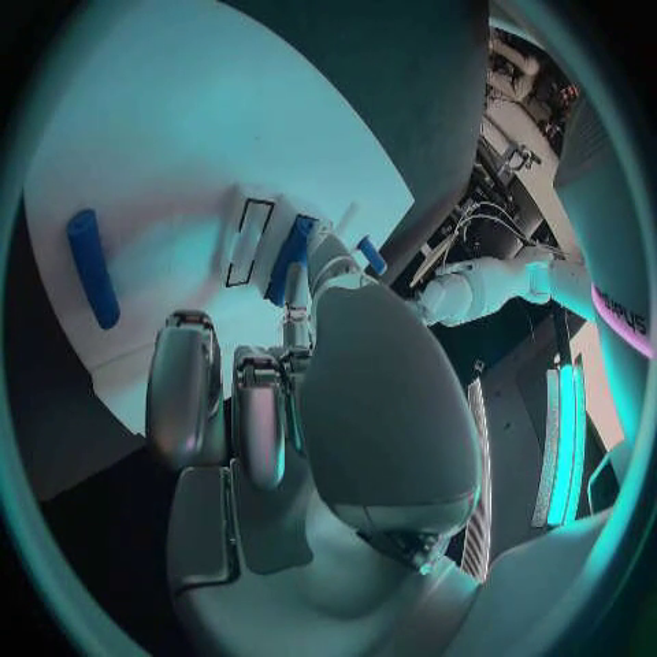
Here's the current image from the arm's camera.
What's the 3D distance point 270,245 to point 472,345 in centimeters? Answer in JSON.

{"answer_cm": 307.8}

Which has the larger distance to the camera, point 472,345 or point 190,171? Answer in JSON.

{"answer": "point 472,345"}

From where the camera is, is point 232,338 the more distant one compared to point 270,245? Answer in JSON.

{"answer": true}

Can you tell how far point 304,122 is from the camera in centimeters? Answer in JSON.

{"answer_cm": 8.1}

